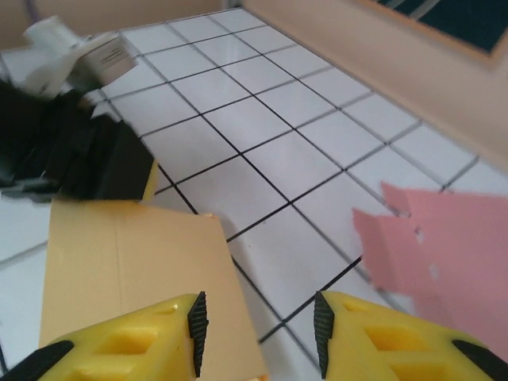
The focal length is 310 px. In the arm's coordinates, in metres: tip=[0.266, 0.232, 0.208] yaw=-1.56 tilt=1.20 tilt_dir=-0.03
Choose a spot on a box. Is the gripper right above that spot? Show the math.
Box: pixel (128, 263)
Where the gripper would land: below the image
Error right in the image: about -0.079 m
Error up in the image: about 0.073 m
Image right, in the arm's axes = (cos(yaw), sin(yaw)) = (cos(-1.56), sin(-1.56)) = (0.011, -1.000)
Image up, in the arm's axes = (-sin(yaw), cos(yaw)) = (1.000, 0.011)
Move = error right * image right + error up * image up = -0.079 * (0.011, -1.000) + 0.073 * (1.000, 0.011) = (0.072, 0.080) m
Goal = tip + move = (0.266, 0.232) + (0.072, 0.080) = (0.338, 0.312) m
Distance to move = sqrt(0.072^2 + 0.080^2) = 0.108 m
Lined up (within 0.02 m)? 0.108 >= 0.02, so no
